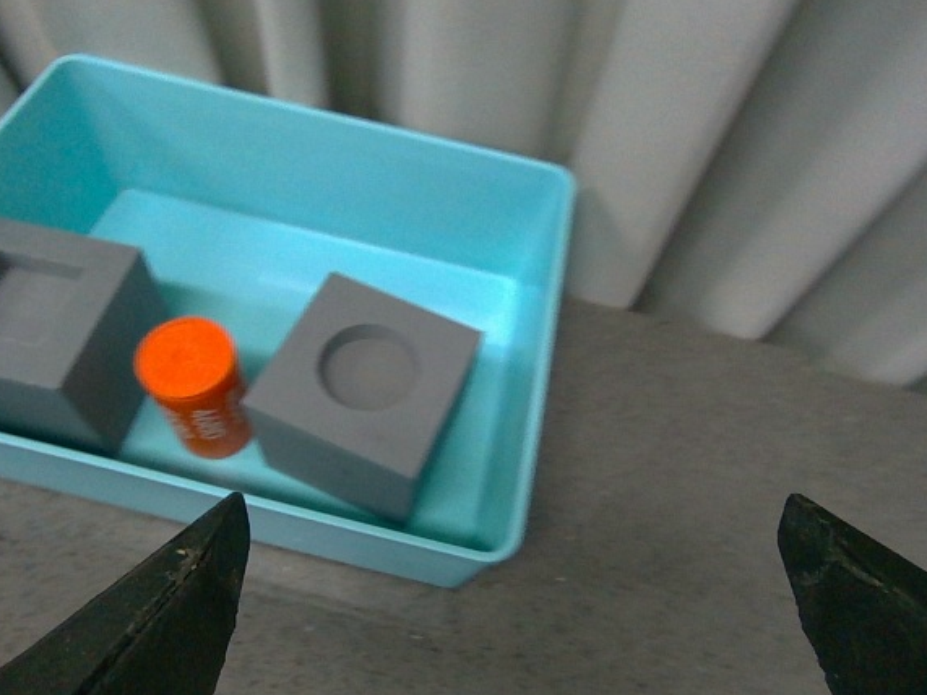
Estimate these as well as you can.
[INFO] required lateral move for the orange cylinder: Left
[INFO] gap fingertips the box at (346, 410): 21.5 cm
[INFO] the orange cylinder ahead of fingertips along the tool axis: 19.5 cm
